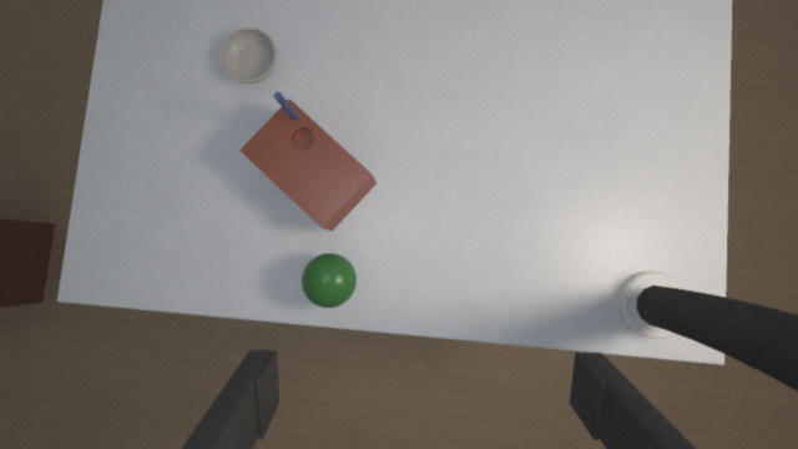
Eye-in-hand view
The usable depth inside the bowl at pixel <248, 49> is 0.7 inches.
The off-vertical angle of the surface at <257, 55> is 90°.
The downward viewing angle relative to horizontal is 85°.
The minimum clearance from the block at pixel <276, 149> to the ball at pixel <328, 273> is 1.2 inches.
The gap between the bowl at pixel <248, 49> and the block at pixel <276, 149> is 2.8 inches.
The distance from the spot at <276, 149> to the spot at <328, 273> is 6.9 inches.
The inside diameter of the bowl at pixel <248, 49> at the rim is 3.0 inches.
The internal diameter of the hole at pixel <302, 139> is 1.2 inches.
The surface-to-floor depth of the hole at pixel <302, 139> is 0.3 inches.
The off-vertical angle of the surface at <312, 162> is 90°.
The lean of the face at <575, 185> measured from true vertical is 90°.
